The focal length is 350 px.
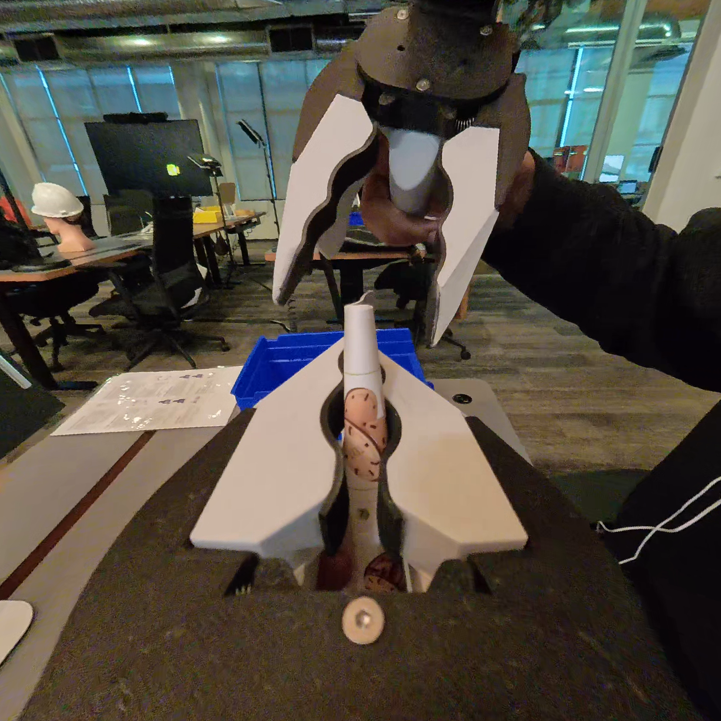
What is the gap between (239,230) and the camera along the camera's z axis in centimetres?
442.9

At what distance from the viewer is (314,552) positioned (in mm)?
68

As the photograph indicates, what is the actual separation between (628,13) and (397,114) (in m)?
4.222

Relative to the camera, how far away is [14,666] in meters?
0.287

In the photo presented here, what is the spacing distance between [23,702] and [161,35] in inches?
288.67

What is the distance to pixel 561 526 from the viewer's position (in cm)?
6.4

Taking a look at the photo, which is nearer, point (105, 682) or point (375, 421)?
point (105, 682)

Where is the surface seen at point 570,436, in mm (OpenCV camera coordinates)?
(974, 360, 1581)

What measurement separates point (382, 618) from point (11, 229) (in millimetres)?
2717

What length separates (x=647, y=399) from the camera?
182.9cm

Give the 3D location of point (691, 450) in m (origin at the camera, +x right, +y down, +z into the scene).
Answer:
(0.263, 0.073, 0.268)

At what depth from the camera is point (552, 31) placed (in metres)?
4.563

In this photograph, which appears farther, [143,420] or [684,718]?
[143,420]

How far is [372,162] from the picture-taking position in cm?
17.6

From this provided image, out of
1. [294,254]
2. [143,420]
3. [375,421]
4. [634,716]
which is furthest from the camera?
[143,420]

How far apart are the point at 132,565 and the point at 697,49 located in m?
3.502

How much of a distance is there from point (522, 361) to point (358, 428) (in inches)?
95.60

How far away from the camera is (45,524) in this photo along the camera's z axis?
0.419m

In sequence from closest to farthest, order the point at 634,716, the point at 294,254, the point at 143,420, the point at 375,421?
the point at 634,716, the point at 375,421, the point at 294,254, the point at 143,420

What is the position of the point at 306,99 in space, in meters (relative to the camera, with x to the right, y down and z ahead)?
(-0.025, -0.121, 0.173)

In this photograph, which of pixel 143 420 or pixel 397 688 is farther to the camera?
pixel 143 420

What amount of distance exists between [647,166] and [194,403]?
543.6cm

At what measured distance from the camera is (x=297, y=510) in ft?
0.224
